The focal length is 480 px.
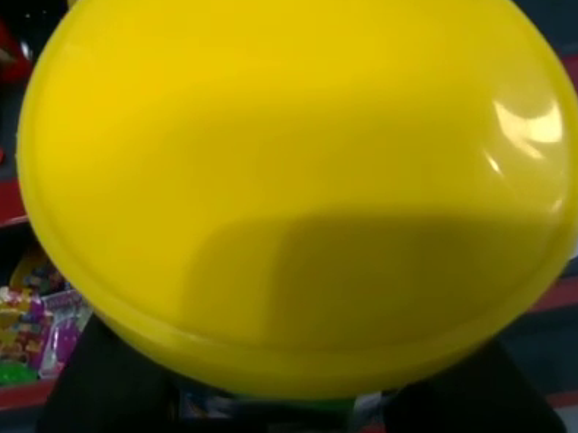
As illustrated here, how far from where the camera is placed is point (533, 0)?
473 millimetres

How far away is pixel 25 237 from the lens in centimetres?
86.0

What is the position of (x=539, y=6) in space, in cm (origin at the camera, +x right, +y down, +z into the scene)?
(22.9, -19.4, 46.6)

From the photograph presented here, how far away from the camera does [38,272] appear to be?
807 millimetres

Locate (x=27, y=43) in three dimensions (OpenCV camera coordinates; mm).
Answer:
(-310, -205, 528)

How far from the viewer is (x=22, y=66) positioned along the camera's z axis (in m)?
0.52

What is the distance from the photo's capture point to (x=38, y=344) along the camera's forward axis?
71.6 cm

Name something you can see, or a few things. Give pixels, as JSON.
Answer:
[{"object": "chip can", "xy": [299, 163]}]

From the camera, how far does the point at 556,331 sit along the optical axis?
111.9cm

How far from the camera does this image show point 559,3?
1.529 ft

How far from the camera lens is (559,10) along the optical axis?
18.01 inches
